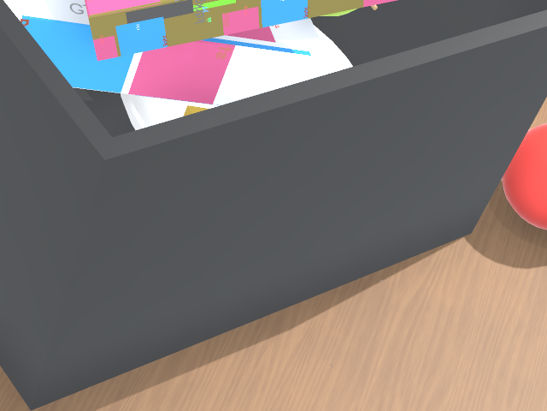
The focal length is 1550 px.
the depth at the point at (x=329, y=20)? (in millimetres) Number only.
937
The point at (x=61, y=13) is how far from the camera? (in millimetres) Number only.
745
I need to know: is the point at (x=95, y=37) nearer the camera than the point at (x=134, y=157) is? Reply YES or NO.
NO
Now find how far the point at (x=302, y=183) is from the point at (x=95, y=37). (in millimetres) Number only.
120
